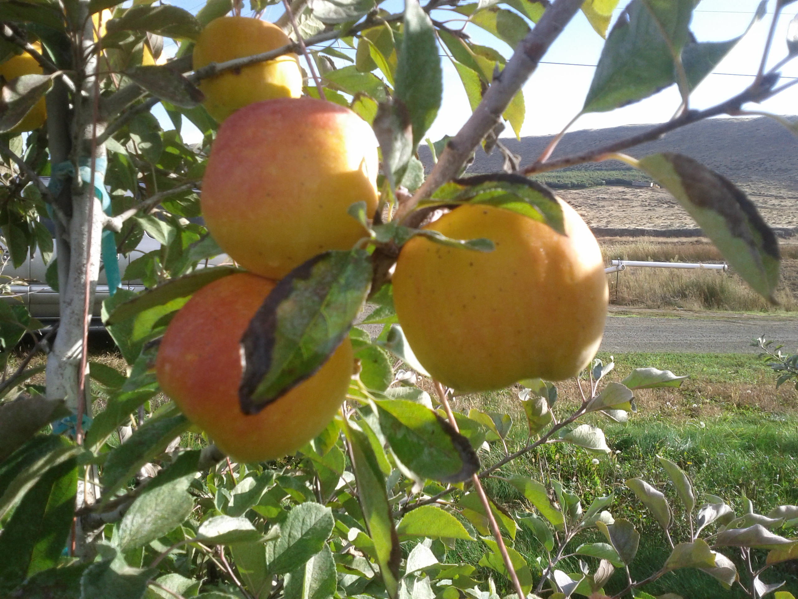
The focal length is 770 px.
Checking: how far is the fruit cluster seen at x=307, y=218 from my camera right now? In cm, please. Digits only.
30.3
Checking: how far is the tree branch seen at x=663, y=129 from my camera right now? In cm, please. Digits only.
29.9
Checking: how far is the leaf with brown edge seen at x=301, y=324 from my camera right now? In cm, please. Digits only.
26.1
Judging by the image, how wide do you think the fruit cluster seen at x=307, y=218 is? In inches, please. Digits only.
6.6
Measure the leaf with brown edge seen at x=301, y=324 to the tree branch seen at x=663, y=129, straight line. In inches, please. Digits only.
6.2
